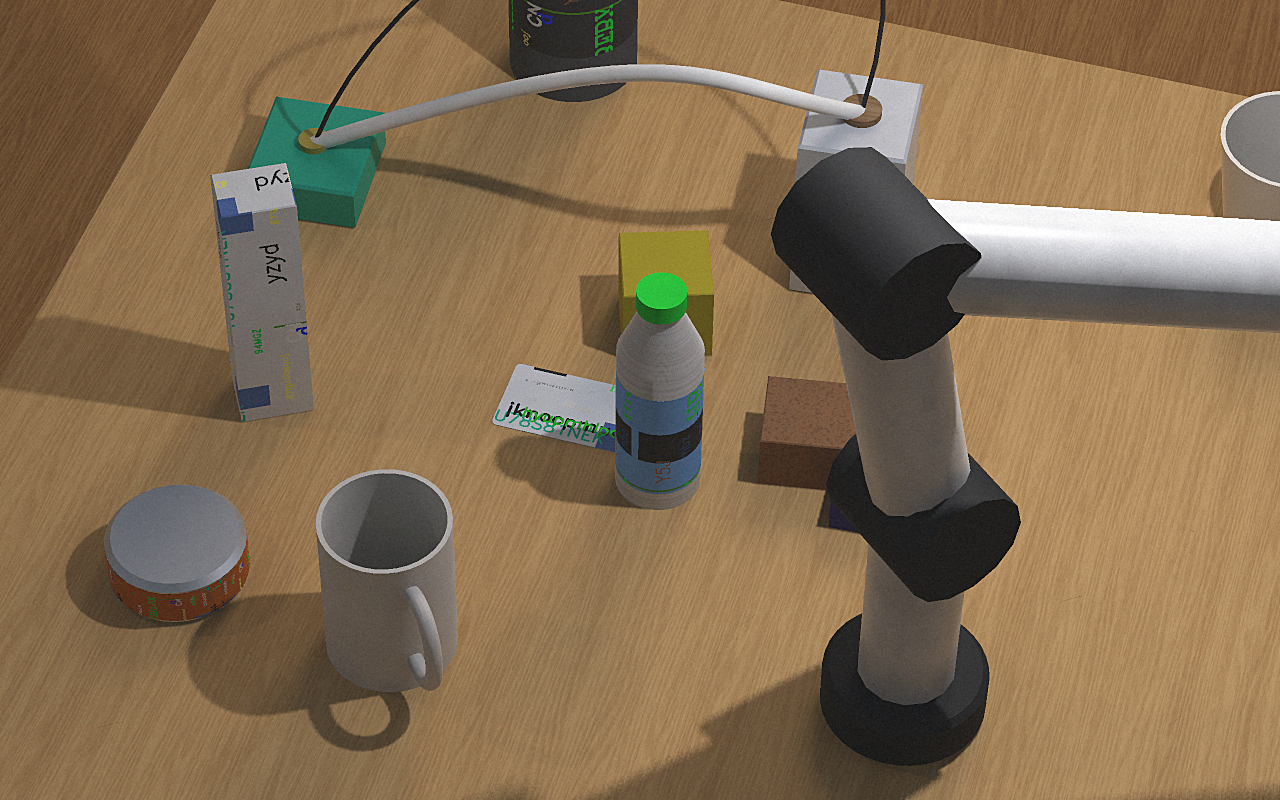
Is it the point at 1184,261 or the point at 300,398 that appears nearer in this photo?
the point at 1184,261

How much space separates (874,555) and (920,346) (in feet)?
0.738

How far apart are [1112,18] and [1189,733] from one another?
1.579 meters

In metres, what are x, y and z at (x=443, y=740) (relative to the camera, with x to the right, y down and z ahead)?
(-0.114, 0.198, 2.110)

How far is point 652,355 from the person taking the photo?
213.8 cm

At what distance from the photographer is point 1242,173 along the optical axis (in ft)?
7.576

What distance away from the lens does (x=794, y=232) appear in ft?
5.937

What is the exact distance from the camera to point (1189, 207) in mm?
2413

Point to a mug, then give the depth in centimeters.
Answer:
[389, 606], 207.5 centimeters

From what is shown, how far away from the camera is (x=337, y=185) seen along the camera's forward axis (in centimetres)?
237.2

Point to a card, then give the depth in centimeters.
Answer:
[559, 407], 228.5 centimeters

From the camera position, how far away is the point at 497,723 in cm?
211.9

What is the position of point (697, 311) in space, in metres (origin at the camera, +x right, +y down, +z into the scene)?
(0.036, -0.056, 2.286)

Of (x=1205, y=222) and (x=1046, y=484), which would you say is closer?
(x=1205, y=222)

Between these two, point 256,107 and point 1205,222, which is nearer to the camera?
point 1205,222

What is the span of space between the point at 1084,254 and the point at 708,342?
20.92 inches

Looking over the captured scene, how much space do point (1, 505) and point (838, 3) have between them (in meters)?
1.557

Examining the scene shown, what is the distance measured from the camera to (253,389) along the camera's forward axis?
2.255 metres

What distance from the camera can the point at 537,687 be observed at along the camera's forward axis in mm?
2137
